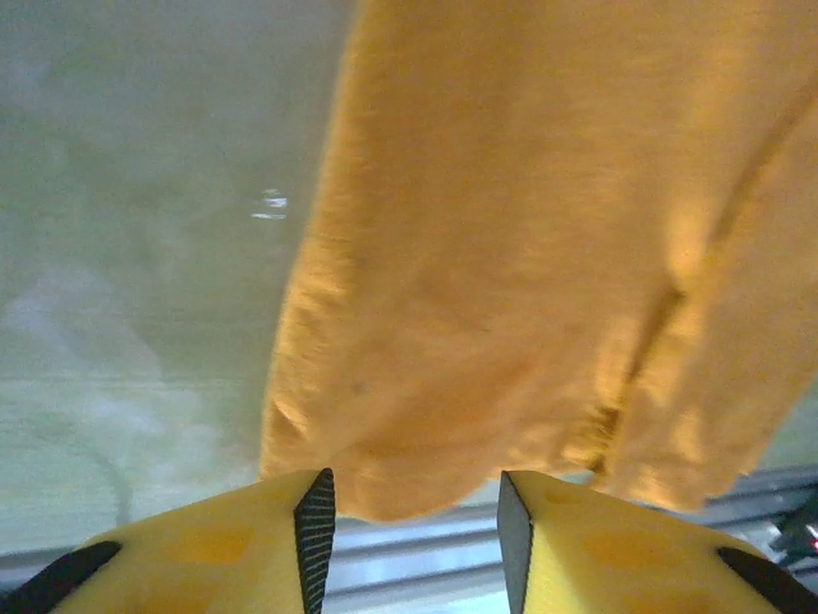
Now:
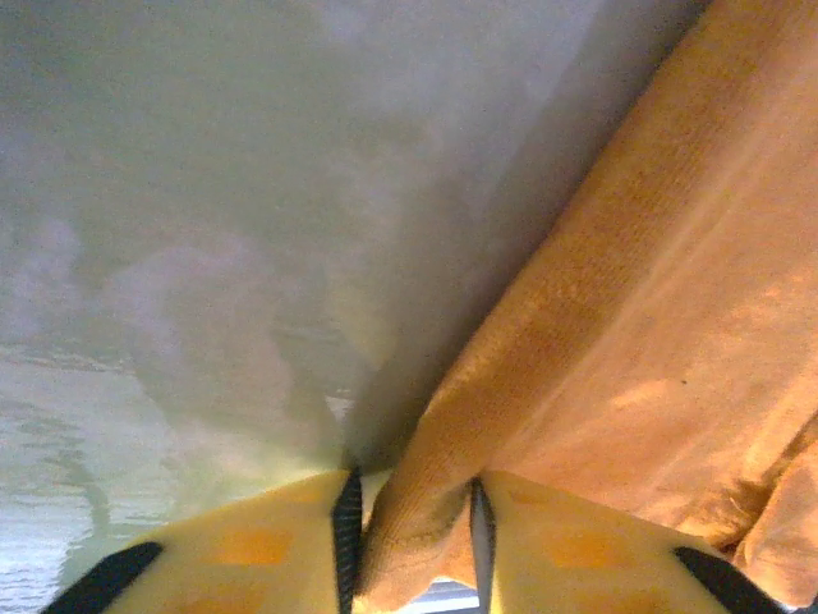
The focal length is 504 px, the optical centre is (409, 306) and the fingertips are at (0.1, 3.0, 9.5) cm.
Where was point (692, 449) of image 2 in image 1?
[533, 390]
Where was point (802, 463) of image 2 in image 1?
[637, 386]
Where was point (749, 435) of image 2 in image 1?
[588, 368]
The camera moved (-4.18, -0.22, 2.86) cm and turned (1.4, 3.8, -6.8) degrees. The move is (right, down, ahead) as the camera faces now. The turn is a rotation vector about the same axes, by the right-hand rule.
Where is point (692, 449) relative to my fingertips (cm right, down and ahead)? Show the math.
In image 1: (533, 390)
Lens distortion: small
Without the rotation = (533, 390) rotated by (-1.4, -3.8, 6.8) degrees = (487, 414)
Parallax in x = 487 - 692 = -205 px
Pixels from centre = 487 - 409 = 78 px
Depth = (focal length * move right - pixels from centre * move ahead) / parallax = (504 * (-4.18) - 78 * 2.86) / (-205) = (-2106.72 - 223.08) / (-205) = -2329.8 / (-205) = 11.4 cm
Right of the camera = (x - centre x) * depth / focal length = (692 - 409) * 11.4 / 504 = 6.4 cm
Down from the camera = (y - centre y) * depth / focal length = (449 - 306) * 11.4 / 504 = 3.2 cm
Offset = (right, down, depth) - fingertips = (6.4, 3.2, 11.4) - (0.1, 3.0, 9.5) = (6.3, 0.2, 1.9) cm
If I closed now, would that point be between the fingertips? no
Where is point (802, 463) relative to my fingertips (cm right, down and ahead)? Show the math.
In image 1: (637, 386)
Lens distortion: small
Without the rotation = (637, 386) rotated by (-1.4, -3.8, 6.8) degrees = (587, 420)
Parallax in x = 587 - 802 = -215 px
Pixels from centre = 587 - 409 = 178 px
Depth = (focal length * move right - pixels from centre * move ahead) / parallax = (504 * (-4.18) - 178 * 2.86) / (-215) = (-2106.72 - 509.08) / (-215) = -2615.8 / (-215) = 12.2 cm
Right of the camera = (x - centre x) * depth / focal length = (802 - 409) * 12.2 / 504 = 9.5 cm
Down from the camera = (y - centre y) * depth / focal length = (463 - 306) * 12.2 / 504 = 3.8 cm
Offset = (right, down, depth) - fingertips = (9.5, 3.8, 12.2) - (0.1, 3.0, 9.5) = (9.4, 0.8, 2.7) cm
If I closed now, would that point be between the fingertips? no
